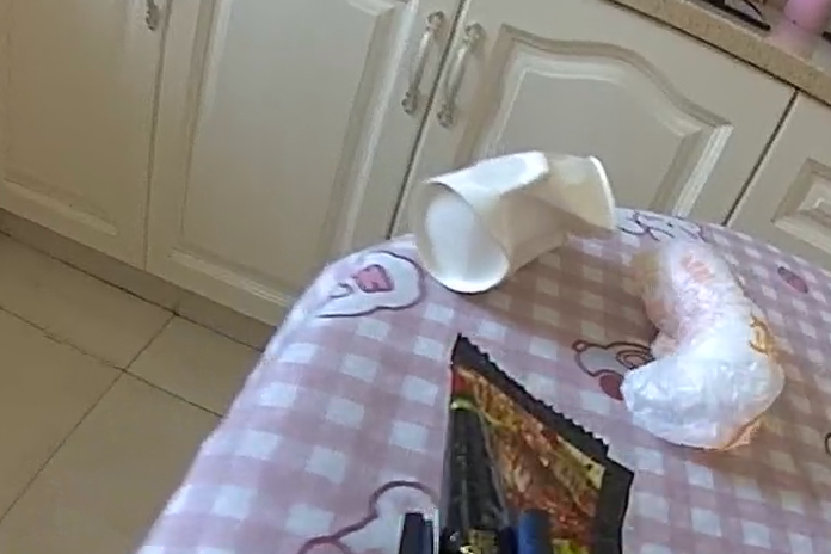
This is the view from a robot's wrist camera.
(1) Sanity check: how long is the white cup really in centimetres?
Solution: 9.4
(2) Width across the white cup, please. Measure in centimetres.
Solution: 4.8
